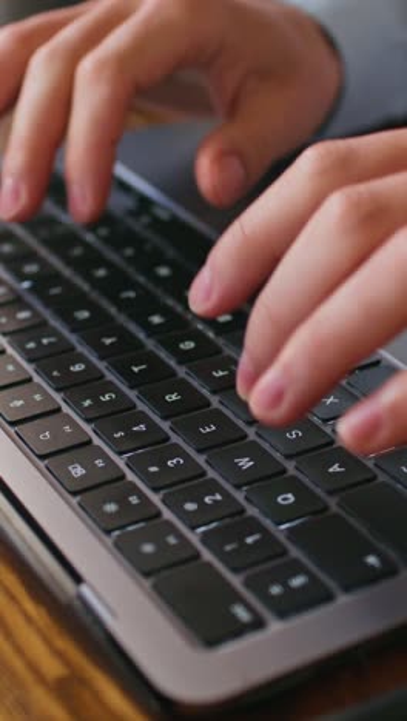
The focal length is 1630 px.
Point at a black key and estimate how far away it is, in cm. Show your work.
Location: (202, 598)
Edge pixels: (162, 575), (250, 630)
Span in the image = √((250 − 162)² + (630 − 575)²) = 104 px
Physical span ≈ 2.0 cm
Depth = focal length × physical span / span in the image = 1630 × 2.0 / 104 = 31.3 cm
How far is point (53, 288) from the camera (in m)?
0.438
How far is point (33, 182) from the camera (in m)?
0.459
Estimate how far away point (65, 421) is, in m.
0.371
